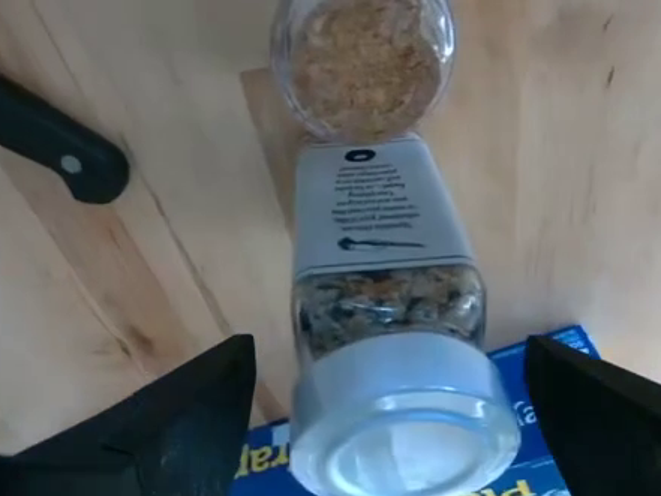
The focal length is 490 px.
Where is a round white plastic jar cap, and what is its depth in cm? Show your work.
Pixel: (405, 433)
Endpoints: (293, 421), (514, 421)
Span in the image = 514 - 293 = 221 px
Real span ~ 4.0 cm
Distance = focal length * real span / span in the image = 490 * 4.0 / 221 = 8.9 cm
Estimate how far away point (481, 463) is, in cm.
9.2
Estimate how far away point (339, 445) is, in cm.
8.6
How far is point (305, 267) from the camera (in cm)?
10.7
